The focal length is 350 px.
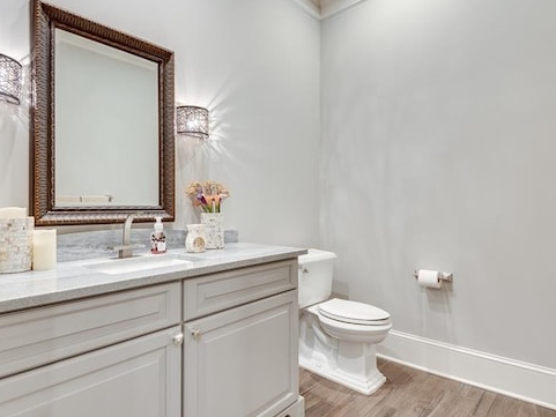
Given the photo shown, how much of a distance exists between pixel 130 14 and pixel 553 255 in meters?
2.64

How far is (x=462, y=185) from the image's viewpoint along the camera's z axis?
2313 mm

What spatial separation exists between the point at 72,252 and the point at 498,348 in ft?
8.01

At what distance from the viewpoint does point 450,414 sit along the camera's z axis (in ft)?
6.33

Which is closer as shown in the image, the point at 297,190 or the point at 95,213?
the point at 95,213

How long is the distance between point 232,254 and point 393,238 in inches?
56.4

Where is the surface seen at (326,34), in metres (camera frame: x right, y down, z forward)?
(0.41, -1.49, 2.98)

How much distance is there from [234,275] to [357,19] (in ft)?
7.75

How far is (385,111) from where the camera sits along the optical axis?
2.64 m

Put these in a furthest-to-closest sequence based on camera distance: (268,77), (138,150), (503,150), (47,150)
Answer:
(268,77), (503,150), (138,150), (47,150)

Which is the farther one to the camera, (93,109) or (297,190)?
(297,190)

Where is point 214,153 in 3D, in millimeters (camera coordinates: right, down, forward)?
(-402, -349, 2173)

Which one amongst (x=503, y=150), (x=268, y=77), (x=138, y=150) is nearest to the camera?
(x=138, y=150)

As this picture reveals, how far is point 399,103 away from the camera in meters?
2.57

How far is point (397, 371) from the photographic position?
2.43 meters

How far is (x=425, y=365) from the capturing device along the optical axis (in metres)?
2.45

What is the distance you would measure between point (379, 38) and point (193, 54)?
146cm

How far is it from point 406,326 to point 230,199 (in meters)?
1.55

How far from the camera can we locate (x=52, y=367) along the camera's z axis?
3.15 feet

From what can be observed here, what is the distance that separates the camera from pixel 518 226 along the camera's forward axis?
2.13m

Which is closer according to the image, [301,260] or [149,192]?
[149,192]

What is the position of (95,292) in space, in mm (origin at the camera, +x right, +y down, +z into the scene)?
(-543, 250, 1019)

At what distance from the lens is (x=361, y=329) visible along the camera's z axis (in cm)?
209
